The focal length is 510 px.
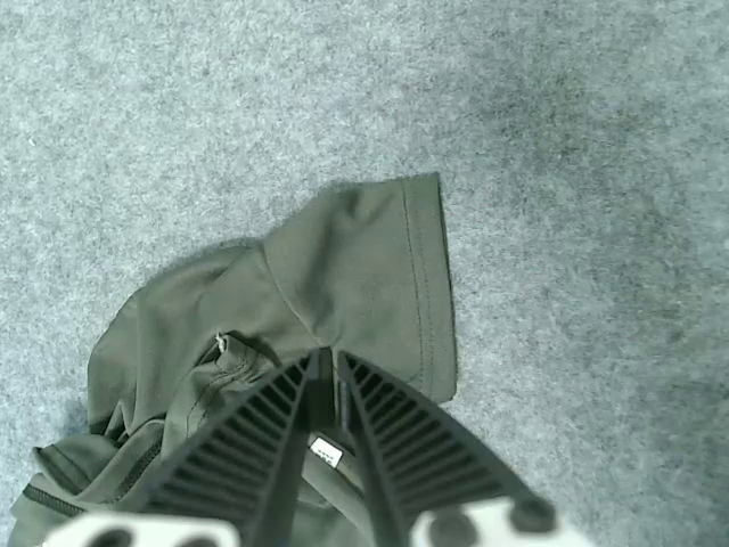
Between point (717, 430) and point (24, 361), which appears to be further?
point (24, 361)

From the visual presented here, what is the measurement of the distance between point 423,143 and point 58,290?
0.754ft

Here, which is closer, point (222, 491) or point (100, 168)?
point (222, 491)

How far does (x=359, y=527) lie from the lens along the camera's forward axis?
268 mm

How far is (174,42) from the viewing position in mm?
288

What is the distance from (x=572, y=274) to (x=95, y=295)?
26.4cm

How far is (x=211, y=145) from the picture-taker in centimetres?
28.6

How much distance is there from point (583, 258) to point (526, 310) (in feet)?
0.121

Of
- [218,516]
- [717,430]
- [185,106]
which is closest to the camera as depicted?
[218,516]

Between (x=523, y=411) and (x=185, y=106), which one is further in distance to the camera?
(x=185, y=106)

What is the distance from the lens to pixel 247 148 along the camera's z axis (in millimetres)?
282

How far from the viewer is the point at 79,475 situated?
26.3cm

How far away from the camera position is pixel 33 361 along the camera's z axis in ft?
1.025

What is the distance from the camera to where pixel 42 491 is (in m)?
0.271

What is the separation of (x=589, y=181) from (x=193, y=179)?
20.8cm

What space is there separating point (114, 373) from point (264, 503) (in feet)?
0.780

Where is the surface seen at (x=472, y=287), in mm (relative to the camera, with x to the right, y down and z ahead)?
(55, 7, 260)

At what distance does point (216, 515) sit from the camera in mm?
79

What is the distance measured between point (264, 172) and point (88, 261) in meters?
0.120

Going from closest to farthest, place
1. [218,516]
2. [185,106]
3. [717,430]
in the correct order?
[218,516] < [717,430] < [185,106]

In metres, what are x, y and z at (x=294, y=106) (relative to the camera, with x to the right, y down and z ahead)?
(-0.036, -0.090, 0.275)

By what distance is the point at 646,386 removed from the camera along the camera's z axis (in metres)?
0.246

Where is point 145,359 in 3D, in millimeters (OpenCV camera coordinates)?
(-112, 44, 266)
